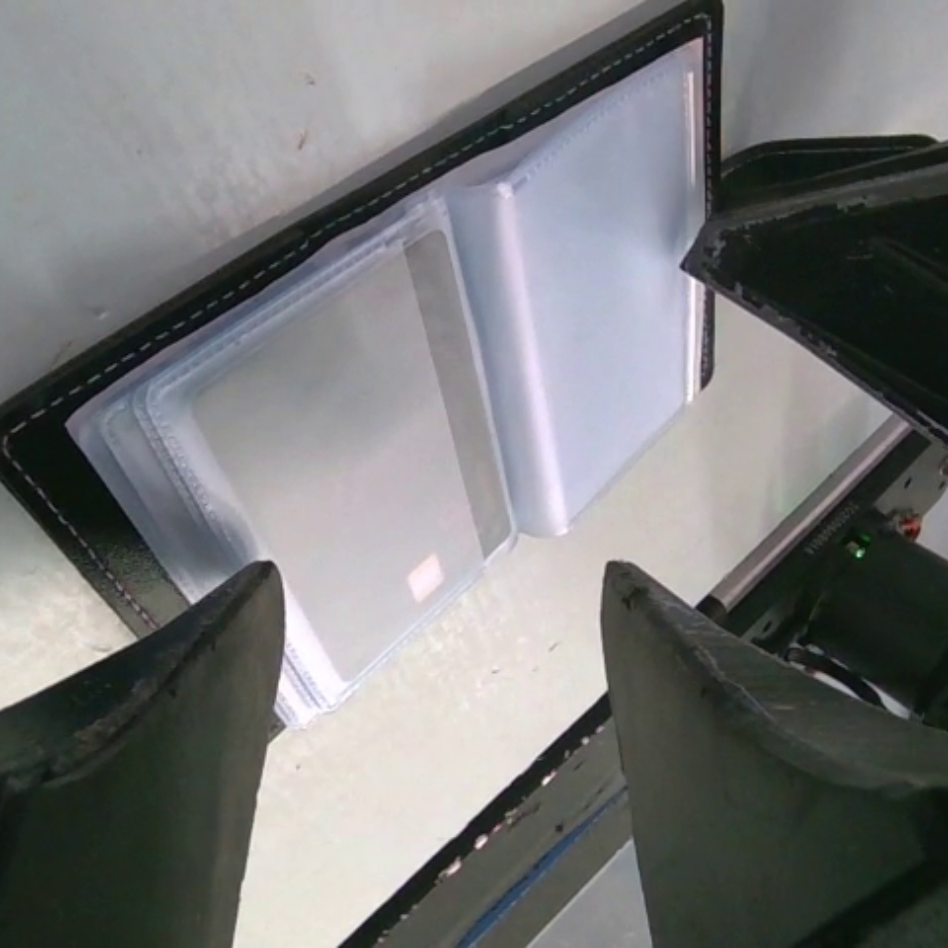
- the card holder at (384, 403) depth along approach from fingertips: 1 inch
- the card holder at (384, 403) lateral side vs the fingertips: Left
